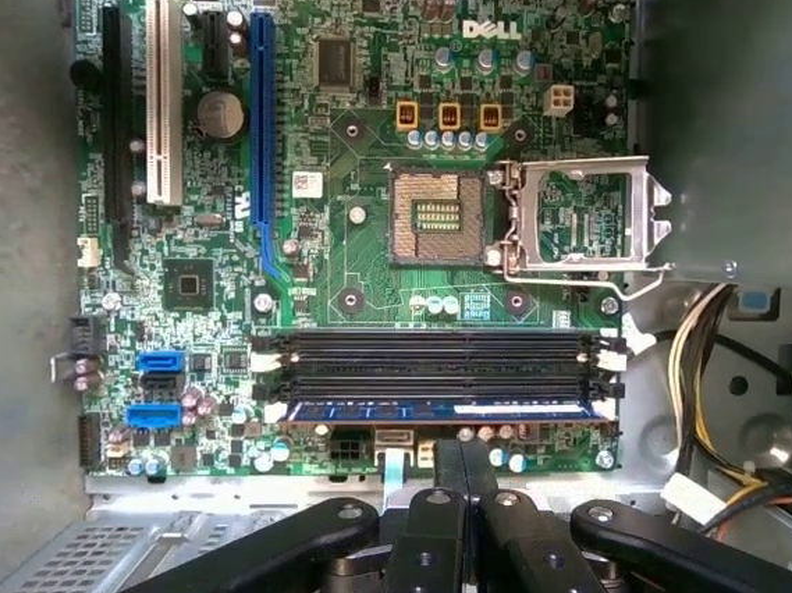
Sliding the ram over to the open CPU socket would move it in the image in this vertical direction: up.
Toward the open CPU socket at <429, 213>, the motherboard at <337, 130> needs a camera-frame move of 4.1 cm right, 3.7 cm down and 0.3 cm forward.
